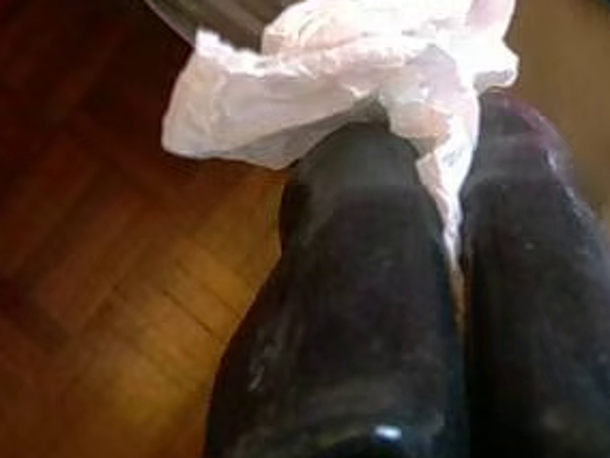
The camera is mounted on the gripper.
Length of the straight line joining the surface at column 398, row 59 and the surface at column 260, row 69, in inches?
Roughly 0.5 inches in a straight line.
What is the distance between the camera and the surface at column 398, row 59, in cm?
8.0 centimeters, roughly.
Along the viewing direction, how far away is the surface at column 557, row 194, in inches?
Looks like 2.7 inches.
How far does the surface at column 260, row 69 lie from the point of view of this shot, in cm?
Maybe 8.5 centimeters.
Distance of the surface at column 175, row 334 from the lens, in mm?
That's 747 millimeters.
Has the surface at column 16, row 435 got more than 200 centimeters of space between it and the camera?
no
